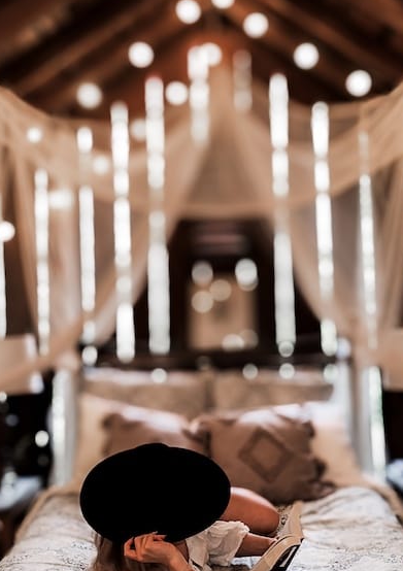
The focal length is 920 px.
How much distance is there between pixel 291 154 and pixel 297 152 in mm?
44

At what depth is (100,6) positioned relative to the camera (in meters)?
4.29

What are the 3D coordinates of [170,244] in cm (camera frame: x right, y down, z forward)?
(-16, -22, 491)

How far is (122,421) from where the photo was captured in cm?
377

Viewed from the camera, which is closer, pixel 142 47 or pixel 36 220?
pixel 36 220

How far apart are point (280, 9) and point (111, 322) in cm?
165

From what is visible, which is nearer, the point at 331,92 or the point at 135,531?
the point at 135,531

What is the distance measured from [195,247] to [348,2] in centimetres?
151

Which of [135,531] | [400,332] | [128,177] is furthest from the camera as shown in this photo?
[128,177]

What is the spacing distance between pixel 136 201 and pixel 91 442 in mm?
1092

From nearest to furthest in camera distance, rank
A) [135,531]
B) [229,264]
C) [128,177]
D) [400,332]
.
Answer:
[135,531] → [400,332] → [128,177] → [229,264]

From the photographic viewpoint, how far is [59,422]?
412 centimetres

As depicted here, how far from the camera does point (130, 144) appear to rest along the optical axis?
414cm

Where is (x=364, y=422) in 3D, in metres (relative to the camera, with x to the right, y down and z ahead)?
(0.74, 0.62, 4.13)

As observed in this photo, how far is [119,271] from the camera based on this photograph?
413 centimetres

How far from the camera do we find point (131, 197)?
4110 mm

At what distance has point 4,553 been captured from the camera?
3580 millimetres

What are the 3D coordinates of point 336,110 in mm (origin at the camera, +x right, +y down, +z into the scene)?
(554, -715, 3817)

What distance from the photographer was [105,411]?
3.94 metres

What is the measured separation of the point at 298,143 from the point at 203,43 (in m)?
1.16

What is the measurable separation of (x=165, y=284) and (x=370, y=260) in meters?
1.33

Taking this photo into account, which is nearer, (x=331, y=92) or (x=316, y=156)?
(x=316, y=156)

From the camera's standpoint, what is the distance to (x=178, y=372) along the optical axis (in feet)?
14.7
